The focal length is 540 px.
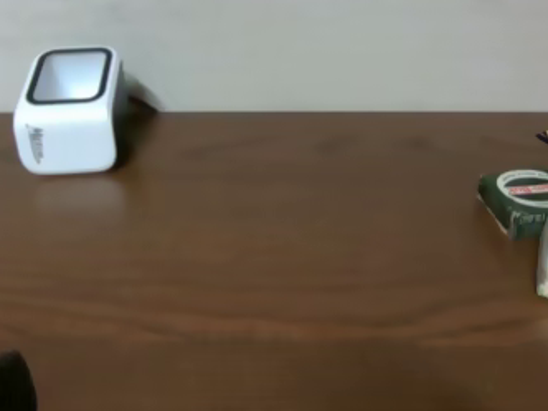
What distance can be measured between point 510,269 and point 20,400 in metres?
0.349

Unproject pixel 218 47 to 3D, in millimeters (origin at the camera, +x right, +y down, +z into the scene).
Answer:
(-58, -167, 563)

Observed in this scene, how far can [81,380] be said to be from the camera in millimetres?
305

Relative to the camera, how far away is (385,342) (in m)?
0.319

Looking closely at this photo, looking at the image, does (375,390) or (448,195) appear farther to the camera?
(448,195)

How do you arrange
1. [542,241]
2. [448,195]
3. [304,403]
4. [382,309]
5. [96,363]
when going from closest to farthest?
[304,403], [96,363], [382,309], [542,241], [448,195]

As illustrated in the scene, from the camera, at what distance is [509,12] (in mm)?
527

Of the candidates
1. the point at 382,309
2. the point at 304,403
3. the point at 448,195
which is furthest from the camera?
the point at 448,195

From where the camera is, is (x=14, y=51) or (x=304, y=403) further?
(x=14, y=51)

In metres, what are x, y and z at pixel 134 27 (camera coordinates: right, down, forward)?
(-0.144, -0.186, 0.556)

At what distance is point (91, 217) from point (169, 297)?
0.129 meters

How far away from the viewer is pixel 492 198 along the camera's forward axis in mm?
419

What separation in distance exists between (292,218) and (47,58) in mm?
290

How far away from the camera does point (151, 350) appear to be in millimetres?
322

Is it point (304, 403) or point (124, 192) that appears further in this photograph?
point (124, 192)

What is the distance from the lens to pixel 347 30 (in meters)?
0.545

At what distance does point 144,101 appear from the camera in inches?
23.72

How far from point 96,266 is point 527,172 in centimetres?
34.4

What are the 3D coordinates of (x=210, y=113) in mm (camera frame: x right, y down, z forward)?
(-72, -106, 615)

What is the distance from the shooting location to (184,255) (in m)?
0.398

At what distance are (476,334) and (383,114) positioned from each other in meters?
0.333

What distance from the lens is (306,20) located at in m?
0.541

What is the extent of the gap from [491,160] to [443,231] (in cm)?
13.4
